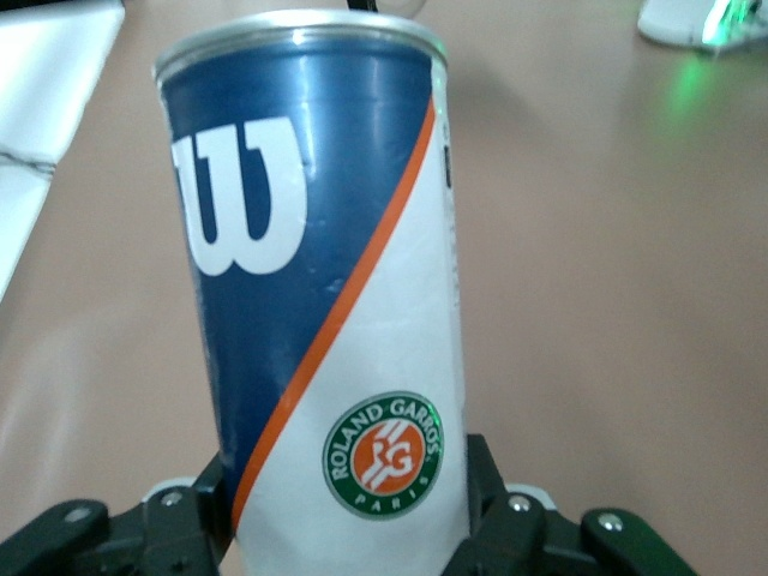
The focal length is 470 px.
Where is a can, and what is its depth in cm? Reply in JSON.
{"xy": [324, 300], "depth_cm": 9.9}
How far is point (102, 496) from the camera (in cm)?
37.2
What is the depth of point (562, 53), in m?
0.740
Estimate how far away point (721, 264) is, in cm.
45.5
